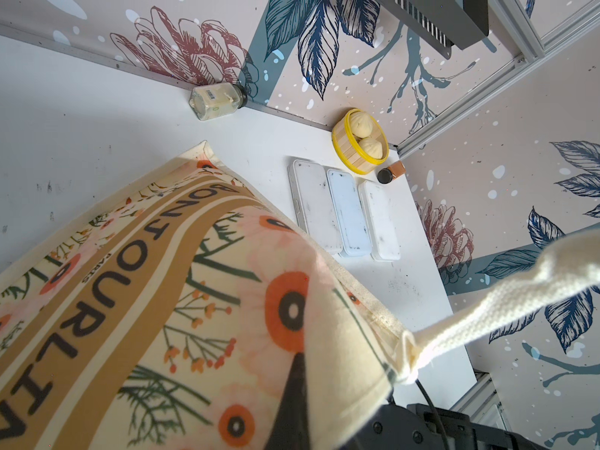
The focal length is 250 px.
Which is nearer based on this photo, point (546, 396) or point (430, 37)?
point (430, 37)

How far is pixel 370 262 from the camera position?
0.620 m

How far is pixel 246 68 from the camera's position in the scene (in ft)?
1.768

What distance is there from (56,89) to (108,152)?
107 millimetres

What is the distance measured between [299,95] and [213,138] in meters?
0.265

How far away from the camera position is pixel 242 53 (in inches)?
19.96

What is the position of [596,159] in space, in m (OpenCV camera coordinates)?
(0.679, -0.139, 0.550)

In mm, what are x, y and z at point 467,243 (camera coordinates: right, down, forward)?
(530, 53, 780)

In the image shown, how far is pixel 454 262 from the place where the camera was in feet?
2.682

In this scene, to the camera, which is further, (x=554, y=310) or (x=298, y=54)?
(x=554, y=310)

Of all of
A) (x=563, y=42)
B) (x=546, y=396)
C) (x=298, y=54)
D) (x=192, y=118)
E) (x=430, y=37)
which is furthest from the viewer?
(x=546, y=396)

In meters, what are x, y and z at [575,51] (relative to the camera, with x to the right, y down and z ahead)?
(0.668, -0.392, 0.579)

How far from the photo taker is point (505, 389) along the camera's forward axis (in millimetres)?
710

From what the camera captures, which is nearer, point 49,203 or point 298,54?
point 49,203

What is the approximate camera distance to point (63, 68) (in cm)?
39.1

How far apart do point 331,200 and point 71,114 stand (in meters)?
0.463

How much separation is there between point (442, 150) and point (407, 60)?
0.350m

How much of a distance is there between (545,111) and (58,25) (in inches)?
40.73

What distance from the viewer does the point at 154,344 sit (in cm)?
14.6

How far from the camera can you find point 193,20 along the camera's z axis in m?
0.437

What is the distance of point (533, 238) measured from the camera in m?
0.645

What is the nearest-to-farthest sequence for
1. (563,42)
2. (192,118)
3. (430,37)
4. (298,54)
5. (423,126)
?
(430,37), (192,118), (298,54), (563,42), (423,126)

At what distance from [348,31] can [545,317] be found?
808 mm
